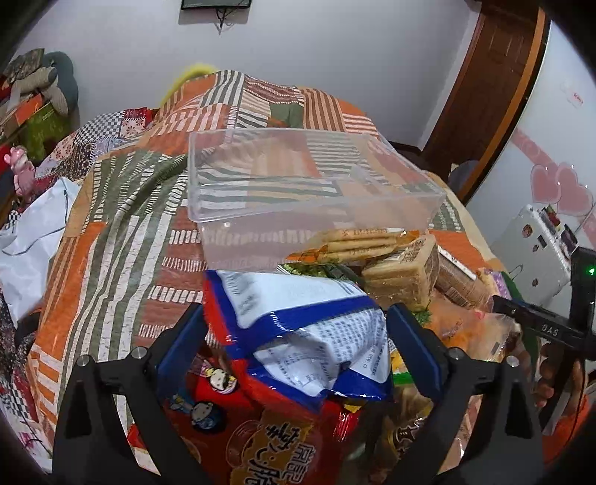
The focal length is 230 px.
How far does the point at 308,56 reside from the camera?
3.821 feet

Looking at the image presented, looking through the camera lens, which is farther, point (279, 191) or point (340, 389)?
point (279, 191)

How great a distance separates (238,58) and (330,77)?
66.8 centimetres

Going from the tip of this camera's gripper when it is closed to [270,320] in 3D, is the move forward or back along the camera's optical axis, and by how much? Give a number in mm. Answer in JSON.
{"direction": "back", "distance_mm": 52}

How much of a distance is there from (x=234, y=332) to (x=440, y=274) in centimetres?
21.6

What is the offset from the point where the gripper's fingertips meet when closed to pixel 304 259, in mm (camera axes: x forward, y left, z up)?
(40, -4, 21)

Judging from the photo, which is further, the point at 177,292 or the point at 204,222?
the point at 177,292

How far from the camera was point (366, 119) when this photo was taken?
634 mm

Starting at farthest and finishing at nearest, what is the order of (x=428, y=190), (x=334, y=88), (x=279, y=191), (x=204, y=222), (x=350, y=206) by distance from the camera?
1. (x=334, y=88)
2. (x=279, y=191)
3. (x=428, y=190)
4. (x=350, y=206)
5. (x=204, y=222)

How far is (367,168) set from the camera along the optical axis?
314 mm

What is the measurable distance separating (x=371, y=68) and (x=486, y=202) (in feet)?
4.139

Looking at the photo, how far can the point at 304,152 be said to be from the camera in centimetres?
30.1

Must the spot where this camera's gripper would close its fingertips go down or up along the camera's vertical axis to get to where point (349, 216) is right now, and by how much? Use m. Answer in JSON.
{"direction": "up", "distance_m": 0.054}

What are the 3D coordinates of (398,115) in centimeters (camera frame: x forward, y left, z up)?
(173.9, -92.2, 115.5)

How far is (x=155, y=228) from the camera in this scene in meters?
0.211

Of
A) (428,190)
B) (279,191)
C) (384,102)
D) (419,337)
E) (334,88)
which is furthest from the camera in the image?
(384,102)

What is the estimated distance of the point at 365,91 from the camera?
1.486m

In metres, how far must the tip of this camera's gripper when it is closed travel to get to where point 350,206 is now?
0.083

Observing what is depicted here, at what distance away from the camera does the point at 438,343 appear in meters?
0.069

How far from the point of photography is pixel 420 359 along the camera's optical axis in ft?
0.227

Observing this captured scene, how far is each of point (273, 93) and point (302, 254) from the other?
0.637 m

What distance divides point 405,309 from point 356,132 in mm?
632

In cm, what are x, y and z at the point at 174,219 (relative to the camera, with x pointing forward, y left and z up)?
(22.5, 13.7, 2.4)

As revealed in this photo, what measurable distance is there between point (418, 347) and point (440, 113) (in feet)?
8.092

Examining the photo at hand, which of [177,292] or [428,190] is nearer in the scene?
[177,292]

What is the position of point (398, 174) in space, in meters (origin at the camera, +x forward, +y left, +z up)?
(0.271, -0.131, 0.087)

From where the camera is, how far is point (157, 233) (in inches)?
8.21
